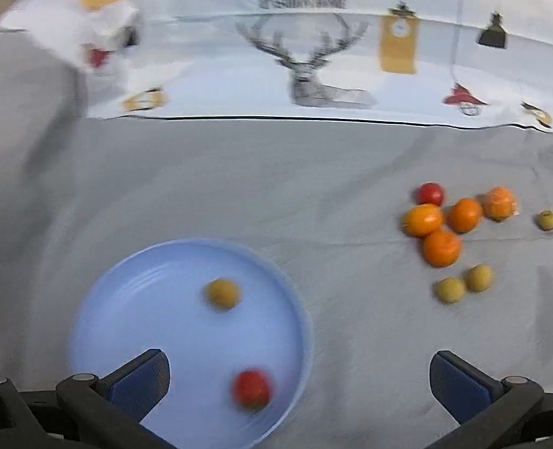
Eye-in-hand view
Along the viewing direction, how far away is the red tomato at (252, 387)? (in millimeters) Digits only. 270
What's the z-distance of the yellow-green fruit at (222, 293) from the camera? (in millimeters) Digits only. 326
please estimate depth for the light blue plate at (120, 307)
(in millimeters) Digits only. 321
